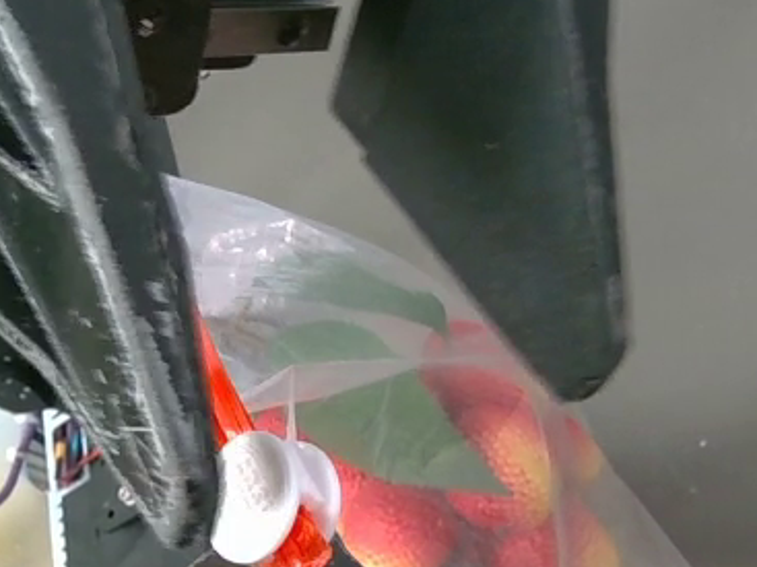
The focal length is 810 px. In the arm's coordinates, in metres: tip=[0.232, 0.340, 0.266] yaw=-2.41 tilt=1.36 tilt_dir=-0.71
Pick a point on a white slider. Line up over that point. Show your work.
White slider: pixel (273, 493)
Where the gripper would land: (280, 501)
Offset right in the image ≈ 0.022 m
Offset up in the image ≈ -0.013 m
Image right, in the arm's axes = (cos(yaw), sin(yaw)) = (cos(-2.41), sin(-2.41)) = (-0.744, -0.668)
Image up, in the arm's axes = (-sin(yaw), cos(yaw)) = (0.668, -0.744)
Move = offset right × image right + offset up × image up = 0.022 × (-0.744, -0.668) + (-0.013) × (0.668, -0.744) = (-0.025, -0.005) m
Target = tip + move = (0.232, 0.340) + (-0.025, -0.005) = (0.207, 0.335) m
Length of the move = √((-0.025)² + (-0.005)²) = 0.025 m
Lined up to begin with (within 0.02 m)? 0.025 ≥ 0.02, so no
